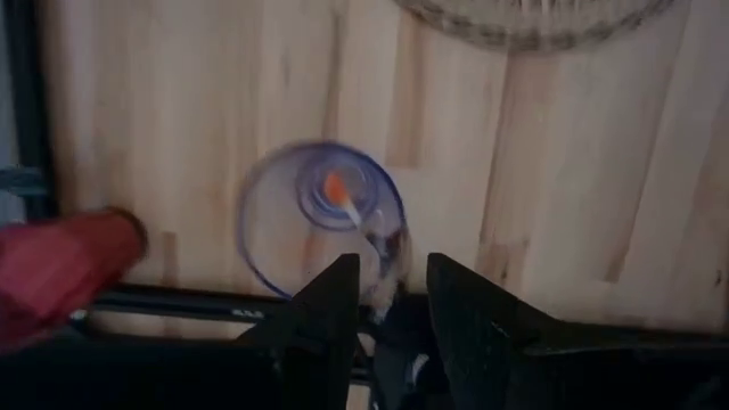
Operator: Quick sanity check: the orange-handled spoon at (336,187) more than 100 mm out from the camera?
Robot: Yes
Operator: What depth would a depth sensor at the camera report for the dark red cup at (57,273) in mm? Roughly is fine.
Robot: 241 mm
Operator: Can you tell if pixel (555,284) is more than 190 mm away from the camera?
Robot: Yes
